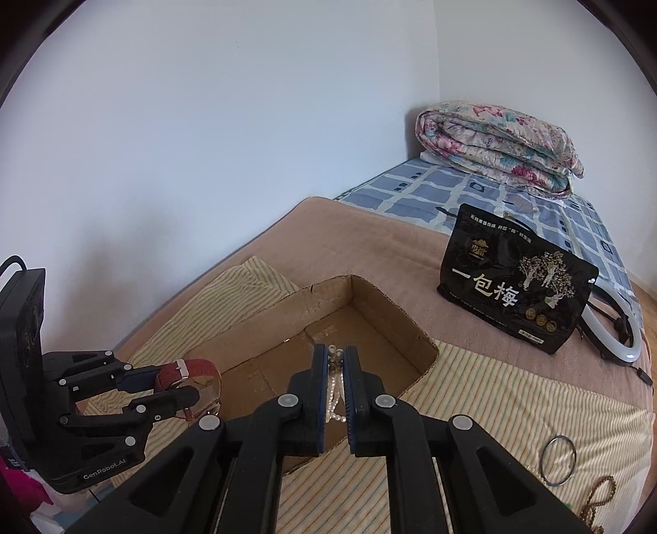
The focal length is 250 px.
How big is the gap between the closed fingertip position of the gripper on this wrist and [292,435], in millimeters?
63

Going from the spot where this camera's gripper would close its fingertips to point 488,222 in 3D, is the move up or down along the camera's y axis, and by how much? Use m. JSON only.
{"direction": "up", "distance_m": 0.125}

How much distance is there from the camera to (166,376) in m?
0.149

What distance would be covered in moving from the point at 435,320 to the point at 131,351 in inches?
20.22

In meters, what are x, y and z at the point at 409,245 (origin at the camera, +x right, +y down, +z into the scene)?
(0.160, -0.082, 0.487)

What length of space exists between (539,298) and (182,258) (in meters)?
0.606

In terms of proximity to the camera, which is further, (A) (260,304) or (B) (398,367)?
(A) (260,304)

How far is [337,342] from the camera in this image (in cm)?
32.5

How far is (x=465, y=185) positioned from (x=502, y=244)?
1.993 ft

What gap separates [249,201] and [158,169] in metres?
0.220

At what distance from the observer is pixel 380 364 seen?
0.982 ft

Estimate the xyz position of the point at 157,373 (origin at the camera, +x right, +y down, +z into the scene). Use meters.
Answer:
(-0.130, 0.066, 0.150)

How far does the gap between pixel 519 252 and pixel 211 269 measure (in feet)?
1.820

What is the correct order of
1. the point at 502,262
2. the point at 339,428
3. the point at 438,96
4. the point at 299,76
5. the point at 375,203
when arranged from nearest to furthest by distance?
the point at 339,428 < the point at 502,262 < the point at 299,76 < the point at 375,203 < the point at 438,96

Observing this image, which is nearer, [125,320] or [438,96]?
[125,320]

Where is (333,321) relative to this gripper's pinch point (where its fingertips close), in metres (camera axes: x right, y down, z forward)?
(0.004, 0.013, 0.221)

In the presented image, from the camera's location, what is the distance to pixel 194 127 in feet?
1.088

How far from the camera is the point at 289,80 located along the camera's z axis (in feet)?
1.383

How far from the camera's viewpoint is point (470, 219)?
312 mm

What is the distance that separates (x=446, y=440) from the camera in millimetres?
63

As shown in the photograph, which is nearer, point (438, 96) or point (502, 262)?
point (502, 262)

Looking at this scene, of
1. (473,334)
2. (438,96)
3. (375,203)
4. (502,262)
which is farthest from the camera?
(438,96)

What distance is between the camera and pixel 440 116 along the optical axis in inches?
30.40

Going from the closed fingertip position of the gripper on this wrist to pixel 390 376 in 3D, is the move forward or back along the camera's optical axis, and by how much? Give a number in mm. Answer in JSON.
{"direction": "forward", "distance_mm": 156}

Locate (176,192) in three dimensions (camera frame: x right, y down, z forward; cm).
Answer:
(-27.1, -16.6, 36.7)

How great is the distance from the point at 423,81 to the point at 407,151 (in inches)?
15.86

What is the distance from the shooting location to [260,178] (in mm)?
502
